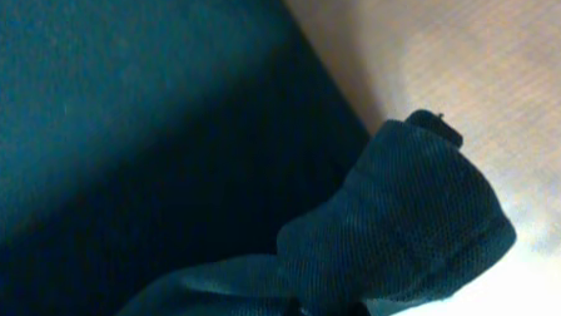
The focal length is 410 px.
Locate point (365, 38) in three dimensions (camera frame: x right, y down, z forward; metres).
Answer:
(0.036, -0.051, 0.172)

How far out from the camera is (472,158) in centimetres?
17.8

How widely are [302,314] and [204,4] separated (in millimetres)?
143

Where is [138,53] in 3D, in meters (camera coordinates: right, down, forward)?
(-0.062, -0.046, 0.186)

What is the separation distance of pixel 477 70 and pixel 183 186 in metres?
0.144

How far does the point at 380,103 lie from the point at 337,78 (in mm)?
22

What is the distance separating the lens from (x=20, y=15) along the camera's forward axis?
0.614 feet

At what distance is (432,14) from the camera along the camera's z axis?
0.165m

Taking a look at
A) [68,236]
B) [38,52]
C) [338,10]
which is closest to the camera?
[338,10]

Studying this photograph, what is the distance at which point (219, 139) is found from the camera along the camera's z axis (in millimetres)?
192

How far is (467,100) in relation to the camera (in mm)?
172

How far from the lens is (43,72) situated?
19.3 cm

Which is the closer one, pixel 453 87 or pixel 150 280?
pixel 453 87

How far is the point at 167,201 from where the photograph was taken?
0.662 feet

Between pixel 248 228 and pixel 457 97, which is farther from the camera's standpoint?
pixel 248 228

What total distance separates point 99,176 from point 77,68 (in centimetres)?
5.0

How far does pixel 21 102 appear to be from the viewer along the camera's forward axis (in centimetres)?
19.8

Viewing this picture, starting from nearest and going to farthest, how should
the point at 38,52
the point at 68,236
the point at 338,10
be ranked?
the point at 338,10 < the point at 38,52 < the point at 68,236

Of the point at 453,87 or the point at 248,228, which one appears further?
the point at 248,228

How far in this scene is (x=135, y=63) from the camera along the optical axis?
18.7 centimetres

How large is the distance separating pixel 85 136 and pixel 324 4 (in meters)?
0.125

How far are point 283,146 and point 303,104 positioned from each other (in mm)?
21

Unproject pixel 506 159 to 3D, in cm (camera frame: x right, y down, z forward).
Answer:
(10.4, 0.1, 17.7)
